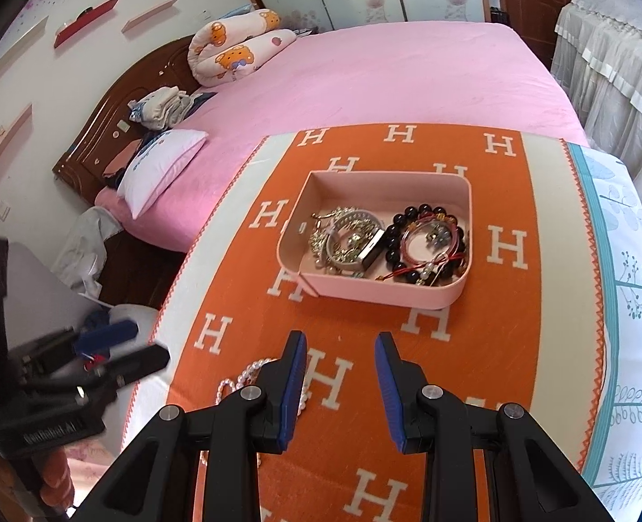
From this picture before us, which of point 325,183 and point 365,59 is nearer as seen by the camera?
point 325,183

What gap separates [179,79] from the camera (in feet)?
4.65

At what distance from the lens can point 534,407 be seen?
152 millimetres

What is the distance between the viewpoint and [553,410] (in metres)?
0.14

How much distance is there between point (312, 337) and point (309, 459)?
11.8 cm

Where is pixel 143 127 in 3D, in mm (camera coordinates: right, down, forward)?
(-1090, -813, 1271)

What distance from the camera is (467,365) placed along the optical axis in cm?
19.5

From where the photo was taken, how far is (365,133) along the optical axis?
0.40 m

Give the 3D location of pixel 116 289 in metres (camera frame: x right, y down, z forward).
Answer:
(-1.011, 0.123, 1.075)

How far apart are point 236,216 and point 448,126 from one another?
0.35m

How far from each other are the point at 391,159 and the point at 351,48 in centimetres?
118.7

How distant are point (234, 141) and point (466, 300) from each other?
0.86m

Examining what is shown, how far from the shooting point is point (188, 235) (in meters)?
0.81

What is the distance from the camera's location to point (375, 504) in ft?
0.52

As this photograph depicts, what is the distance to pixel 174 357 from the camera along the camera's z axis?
30.4cm

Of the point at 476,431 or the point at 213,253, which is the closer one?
the point at 476,431

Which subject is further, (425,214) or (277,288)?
(277,288)

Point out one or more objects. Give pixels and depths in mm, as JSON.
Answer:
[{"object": "orange H-patterned cloth", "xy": [342, 432], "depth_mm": 201}]
